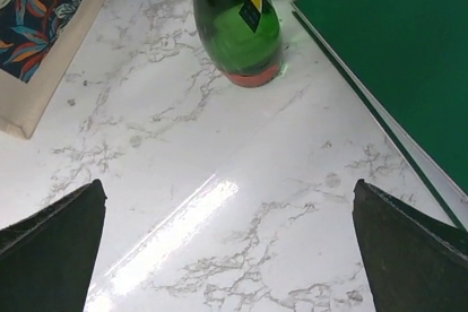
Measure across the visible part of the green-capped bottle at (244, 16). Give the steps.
Actual size: about 6.3 cm
Endpoints: (197, 26), (275, 10)
Size in the image = sqrt((275 - 197)^2 + (26 - 10)^2) = 80 px
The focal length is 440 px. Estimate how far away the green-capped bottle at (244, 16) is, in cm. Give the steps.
Distance from the camera = focal length * actual size / size in the image = 440 * 6.3 / 80 = 34.6 cm
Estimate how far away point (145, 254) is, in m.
0.404
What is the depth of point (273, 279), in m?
0.372
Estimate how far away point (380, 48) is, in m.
0.379
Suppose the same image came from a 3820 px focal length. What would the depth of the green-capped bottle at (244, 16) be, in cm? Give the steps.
Distance from the camera = focal length * actual size / size in the image = 3820 * 6.3 / 80 = 300.8 cm
